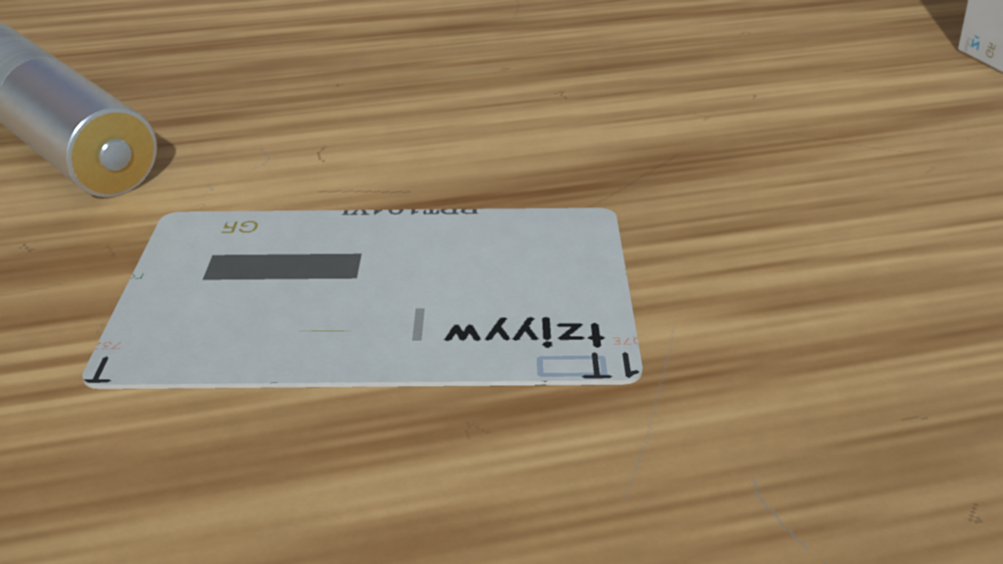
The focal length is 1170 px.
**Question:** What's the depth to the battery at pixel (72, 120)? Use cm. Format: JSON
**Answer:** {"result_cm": 22.0}

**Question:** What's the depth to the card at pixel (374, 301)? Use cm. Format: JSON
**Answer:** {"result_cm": 19.5}

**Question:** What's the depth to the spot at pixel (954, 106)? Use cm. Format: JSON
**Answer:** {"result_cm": 26.2}

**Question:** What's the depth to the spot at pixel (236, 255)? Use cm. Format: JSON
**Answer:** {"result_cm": 20.8}

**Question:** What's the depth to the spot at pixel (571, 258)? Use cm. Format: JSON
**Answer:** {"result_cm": 20.6}

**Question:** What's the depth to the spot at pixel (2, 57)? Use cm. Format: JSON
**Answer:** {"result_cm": 24.5}

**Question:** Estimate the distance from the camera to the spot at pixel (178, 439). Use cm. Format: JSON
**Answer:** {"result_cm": 16.7}

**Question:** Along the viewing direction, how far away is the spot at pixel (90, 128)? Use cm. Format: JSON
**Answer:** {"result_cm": 22.0}

